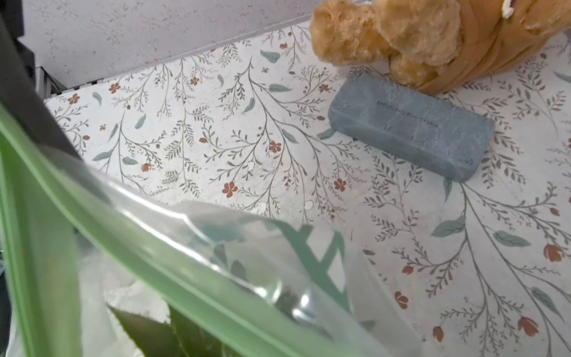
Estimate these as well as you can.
1. What is the depth value of the point at (269, 173)? Tell me briefly.
Roughly 0.401 metres from the viewpoint.
2. Estimate the true distance between the point at (281, 152) and the point at (269, 173). Tell me briefly.
About 0.032 metres.
3. How far from the camera would you say the point at (281, 152) is? Tell me briefly.
Depth: 0.417 metres.
4. If you stretched a string from the point at (441, 1) straight to the point at (303, 98), how long would it be? Tell me briefly.
About 0.190 metres apart.
5. I'd like the distance from the camera to the point at (304, 96). Tell me briefly.
0.462 metres or so.
6. Depth check: which is nearer the camera, the point at (441, 1) or the point at (539, 98)? Answer in a sentence.
Pretty sure it's the point at (441, 1).
7. Depth estimate for the point at (303, 98), please. Answer in a sentence.
Its depth is about 0.461 metres.
8. Quick one: depth of the point at (399, 239)? Tell me briefly.
0.361 metres, roughly.
